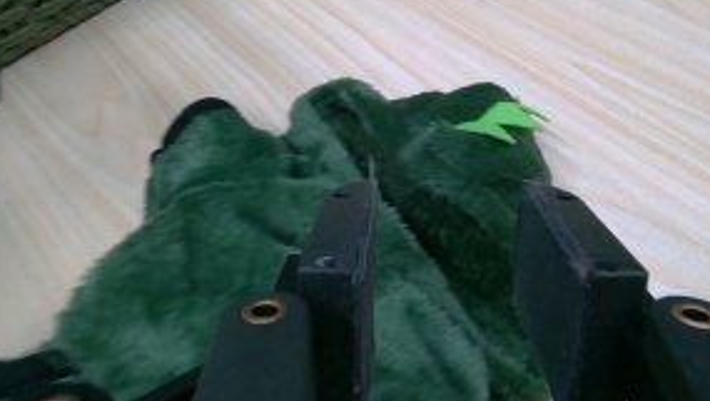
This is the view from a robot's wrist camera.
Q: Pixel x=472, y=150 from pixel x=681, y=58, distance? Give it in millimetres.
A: approximately 139 millimetres
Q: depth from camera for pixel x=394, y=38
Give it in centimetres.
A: approximately 28 centimetres
